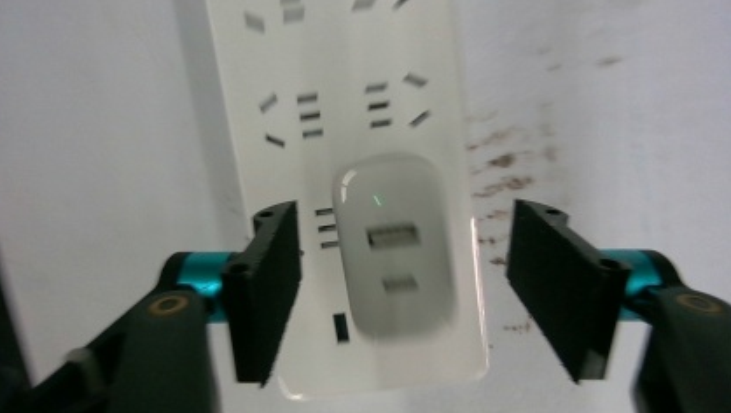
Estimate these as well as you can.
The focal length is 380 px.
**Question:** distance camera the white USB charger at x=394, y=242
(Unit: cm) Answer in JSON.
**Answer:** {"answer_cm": 14.0}

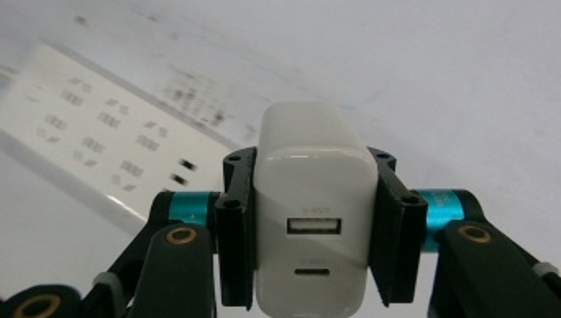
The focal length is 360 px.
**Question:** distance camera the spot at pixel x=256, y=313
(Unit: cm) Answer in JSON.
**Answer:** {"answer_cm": 29.4}

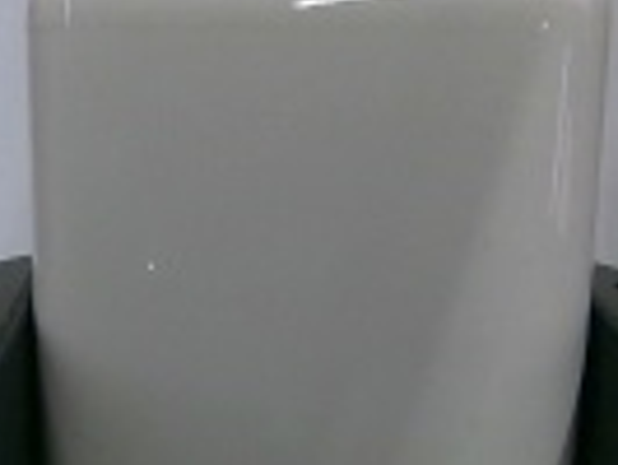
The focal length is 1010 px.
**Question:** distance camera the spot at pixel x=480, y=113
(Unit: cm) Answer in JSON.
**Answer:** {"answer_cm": 8.9}

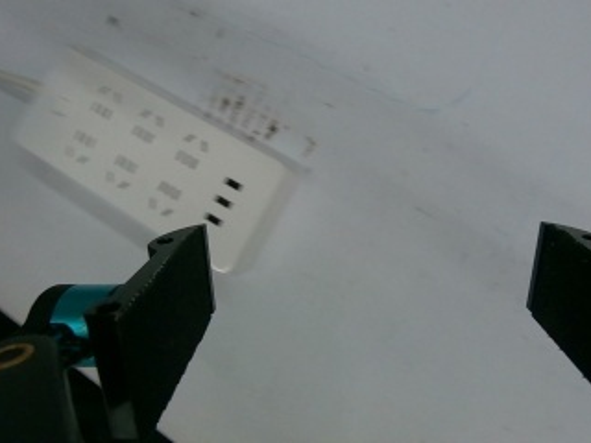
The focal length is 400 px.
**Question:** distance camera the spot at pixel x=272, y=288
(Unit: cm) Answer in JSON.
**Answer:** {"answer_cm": 29.2}

